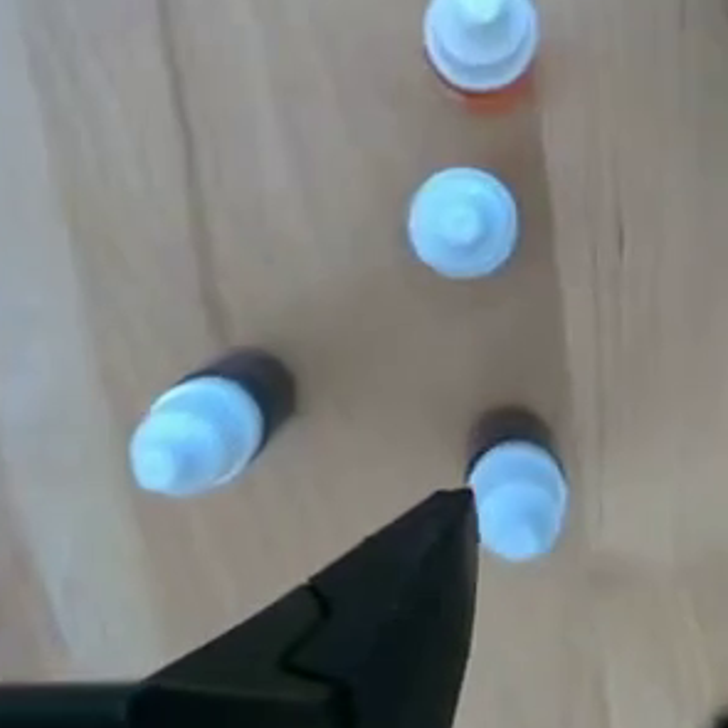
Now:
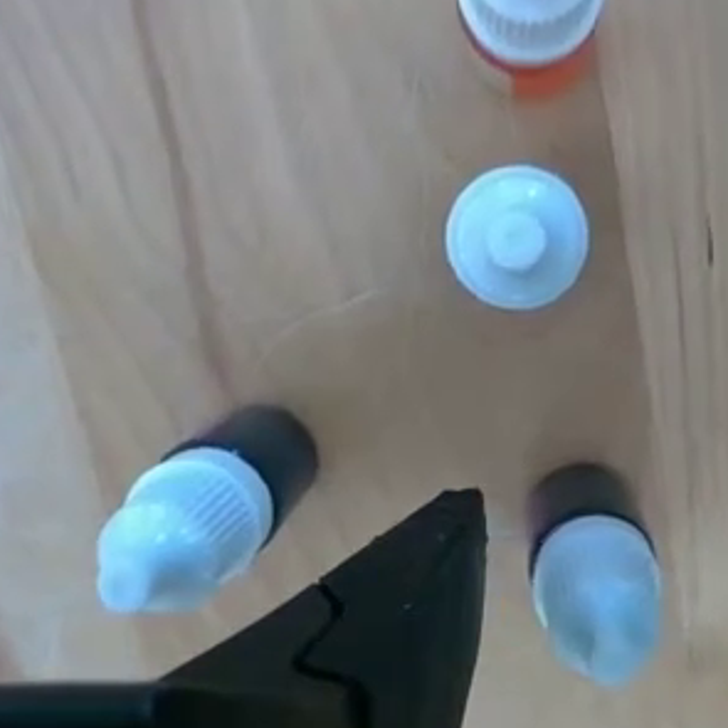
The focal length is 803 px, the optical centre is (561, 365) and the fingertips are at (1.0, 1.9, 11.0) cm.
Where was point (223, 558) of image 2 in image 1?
[228, 458]
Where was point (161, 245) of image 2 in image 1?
[172, 217]
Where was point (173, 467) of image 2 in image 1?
[187, 389]
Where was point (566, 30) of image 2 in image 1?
[504, 69]
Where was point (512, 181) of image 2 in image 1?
[459, 180]
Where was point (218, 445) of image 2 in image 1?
[220, 375]
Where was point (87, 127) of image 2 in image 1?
[116, 119]
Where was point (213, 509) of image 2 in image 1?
[221, 421]
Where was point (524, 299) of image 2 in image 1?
[466, 272]
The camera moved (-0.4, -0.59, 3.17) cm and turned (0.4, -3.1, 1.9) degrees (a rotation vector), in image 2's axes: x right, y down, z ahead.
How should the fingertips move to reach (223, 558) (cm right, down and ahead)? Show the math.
Same point in image 1: (228, 458)
Lens distortion: small
Corrected for the turn = (228, 458) rotated by (-0.4, 3.1, -1.9) degrees = (281, 472)
Disparity in y = 472 - 558 = -86 px
Pixels from centre = 472 - 365 = 107 px
Depth = (focal length * move down - pixels from centre * move ahead) / disparity = (803 * (-0.59) - 107 * 3.17) / (-86) = (-473.77 - 339.19) / (-86) = -812.96 / (-86) = 9.5 cm
Right of the camera = (x - centre x) * depth / focal length = (223 - 561) * 9.5 / 803 = -4.0 cm
Down from the camera = (y - centre y) * depth / focal length = (558 - 365) * 9.5 / 803 = 2.3 cm
Offset = (right, down, depth) - fingertips = (-4.0, 2.3, 9.5) - (1.0, 1.9, 11.0) = (-5.0, 0.4, -1.5) cm
If I closed now, would that point be between the fingertips? no
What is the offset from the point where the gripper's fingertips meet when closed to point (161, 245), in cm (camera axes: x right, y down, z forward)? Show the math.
Same point in image 1: (172, 217)
Lens distortion: small
Corrected for the turn = (172, 217) rotated by (-0.4, 3.1, -1.9) degrees = (220, 238)
Disparity in x = 220 - 161 = 59 px
Pixels from centre = 220 - 561 = -341 px
Depth = (focal length * move right - pixels from centre * move ahead) / disparity = (803 * (-0.4) - (-341) * 3.17) / 59 = (-321.2 - (-1080.97)) / 59 = 759.77 / 59 = 12.9 cm
Right of the camera = (x - centre x) * depth / focal length = (161 - 561) * 12.9 / 803 = -6.4 cm
Down from the camera = (y - centre y) * depth / focal length = (245 - 365) * 12.9 / 803 = -1.9 cm
Offset = (right, down, depth) - fingertips = (-6.4, -1.9, 12.9) - (1.0, 1.9, 11.0) = (-7.4, -3.8, 1.9) cm
If I closed now, would that point be between the fingertips? no
